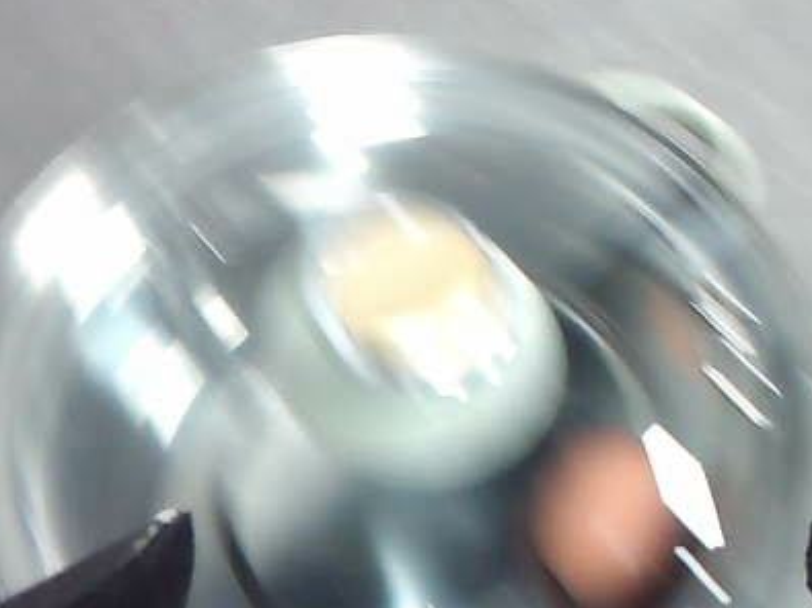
In a mirrored copy of this image, which would be further left, the small reddish-brown egg located at <603, 524> or the lid? Return JSON. -> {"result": "the small reddish-brown egg"}
Which has less clearance from the photo's bottom edge, the lid or the small reddish-brown egg located at <603, 524>? Return JSON. -> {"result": "the small reddish-brown egg"}
Is the small reddish-brown egg located at <603, 524> closer to the image's right edge than to its left edge? Return JSON. -> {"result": "yes"}
Dragging both straight at the camera, does the lid reach it before the small reddish-brown egg located at <603, 524>? Return JSON. -> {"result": "yes"}
Scanning the photo from top to bottom, which of the small reddish-brown egg located at <603, 524> or the lid would you reach last? Return JSON. -> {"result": "the small reddish-brown egg"}
